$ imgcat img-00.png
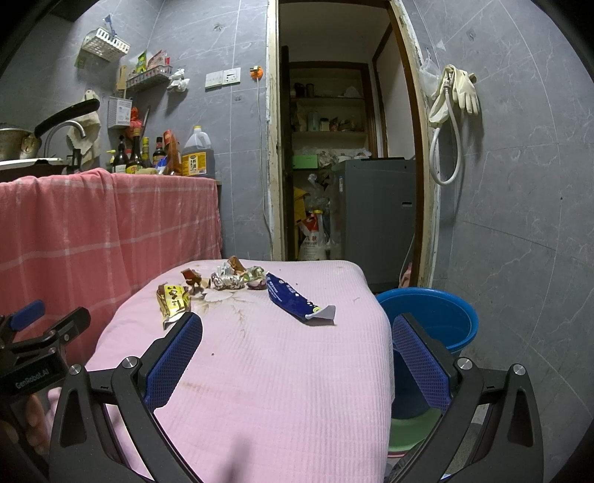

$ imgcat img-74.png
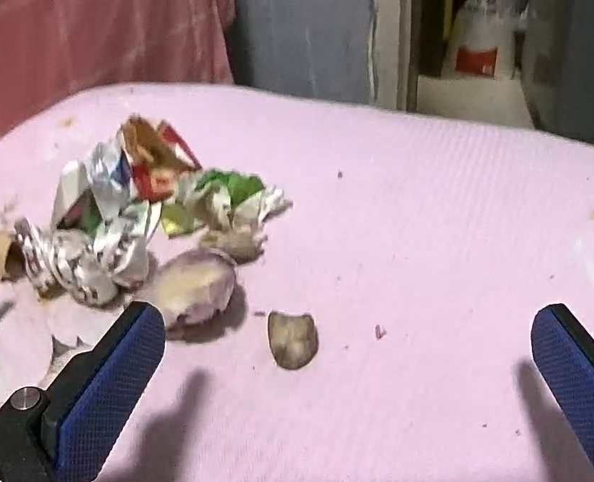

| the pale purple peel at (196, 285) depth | 15.4 centimeters |
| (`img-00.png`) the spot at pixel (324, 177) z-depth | 178.4 centimeters |
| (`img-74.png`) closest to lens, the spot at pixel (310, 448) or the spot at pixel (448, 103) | the spot at pixel (310, 448) |
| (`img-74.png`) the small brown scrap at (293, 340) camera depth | 14.5 centimeters |
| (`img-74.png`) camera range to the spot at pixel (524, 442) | 11.0 centimeters |
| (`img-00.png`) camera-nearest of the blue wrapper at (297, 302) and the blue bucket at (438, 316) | the blue wrapper |
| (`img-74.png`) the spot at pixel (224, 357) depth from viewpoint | 15.0 centimeters |
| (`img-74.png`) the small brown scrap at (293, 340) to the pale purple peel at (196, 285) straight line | 3.9 centimeters |
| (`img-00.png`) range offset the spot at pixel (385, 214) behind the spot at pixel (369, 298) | 93.3 centimeters |
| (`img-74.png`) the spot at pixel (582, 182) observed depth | 19.1 centimeters |
